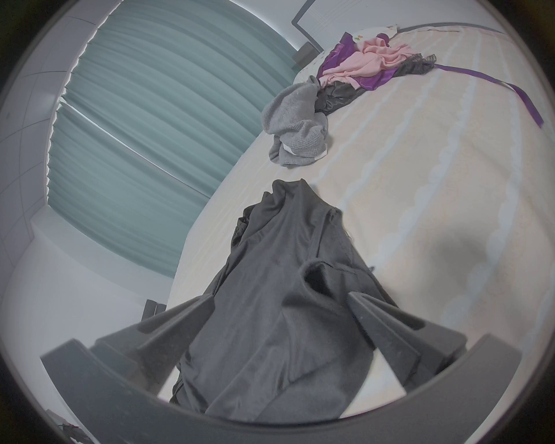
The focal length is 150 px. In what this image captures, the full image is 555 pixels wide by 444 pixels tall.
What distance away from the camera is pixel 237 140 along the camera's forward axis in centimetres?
129.6

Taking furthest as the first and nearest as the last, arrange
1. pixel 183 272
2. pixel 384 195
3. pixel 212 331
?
pixel 183 272 > pixel 212 331 > pixel 384 195

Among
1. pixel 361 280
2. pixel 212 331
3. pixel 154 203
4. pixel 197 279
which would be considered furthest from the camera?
pixel 154 203

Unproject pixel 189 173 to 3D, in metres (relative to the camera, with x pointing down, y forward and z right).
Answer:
(-0.489, 1.343, -0.890)

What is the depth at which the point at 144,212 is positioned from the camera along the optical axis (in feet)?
4.606

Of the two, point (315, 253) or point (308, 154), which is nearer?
point (315, 253)

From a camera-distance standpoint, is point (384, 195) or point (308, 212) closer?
point (384, 195)

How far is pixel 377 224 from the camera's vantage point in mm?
128

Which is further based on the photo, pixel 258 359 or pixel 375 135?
pixel 375 135

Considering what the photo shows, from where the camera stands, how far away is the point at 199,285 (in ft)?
1.326

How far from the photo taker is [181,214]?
156.7 cm

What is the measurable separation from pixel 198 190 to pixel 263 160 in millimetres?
1247

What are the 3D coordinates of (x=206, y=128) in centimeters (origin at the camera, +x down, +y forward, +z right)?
(-86.0, 115.6, -64.4)

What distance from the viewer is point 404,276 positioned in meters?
0.091

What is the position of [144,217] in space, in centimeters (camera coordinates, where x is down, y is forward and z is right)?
(-6.1, 144.0, -159.2)

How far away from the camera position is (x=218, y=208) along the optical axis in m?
0.694

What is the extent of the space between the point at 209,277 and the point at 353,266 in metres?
0.365

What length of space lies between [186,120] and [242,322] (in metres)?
1.571

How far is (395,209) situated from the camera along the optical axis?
0.391 ft

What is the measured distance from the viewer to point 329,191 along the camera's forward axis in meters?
0.197

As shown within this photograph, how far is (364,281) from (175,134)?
1658 mm

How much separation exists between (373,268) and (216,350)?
0.275m

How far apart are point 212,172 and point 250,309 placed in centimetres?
149.9
